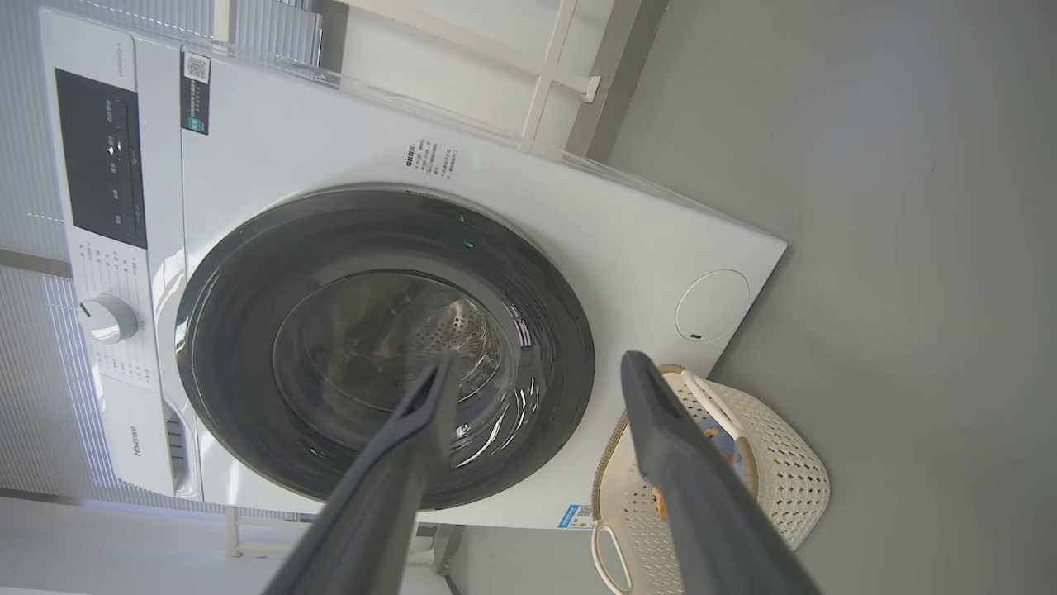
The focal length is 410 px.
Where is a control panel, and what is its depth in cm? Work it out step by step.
Pixel: (98, 156)
Opposite edges: (96, 80), (105, 236)
Size in pixels = sqrt((105 - 96)^2 + (236 - 80)^2) = 156 px
Physical size: about 14.7 cm
Distance = focal length * physical size / size in pixels = 410 * 14.7 / 156 = 38.6 cm
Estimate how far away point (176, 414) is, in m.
0.500
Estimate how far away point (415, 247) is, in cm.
40.6
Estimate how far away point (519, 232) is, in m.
0.416
